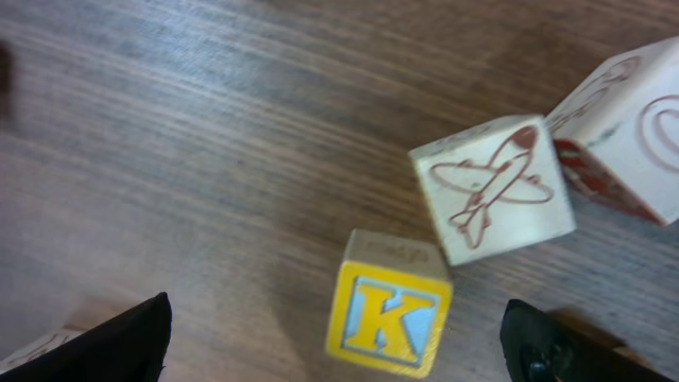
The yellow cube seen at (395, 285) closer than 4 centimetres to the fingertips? yes
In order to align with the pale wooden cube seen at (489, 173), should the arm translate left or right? That's right.
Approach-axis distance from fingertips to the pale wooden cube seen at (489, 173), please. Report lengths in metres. About 0.005 metres.
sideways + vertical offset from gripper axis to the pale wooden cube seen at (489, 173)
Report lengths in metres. The gripper should go 0.037 metres right and 0.040 metres up.
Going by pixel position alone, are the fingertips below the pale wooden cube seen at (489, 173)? Yes.
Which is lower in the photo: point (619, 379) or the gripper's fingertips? In the photo, point (619, 379) appears lower than the gripper's fingertips.
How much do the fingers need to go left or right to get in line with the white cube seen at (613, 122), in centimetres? 6.2 centimetres right, approximately.
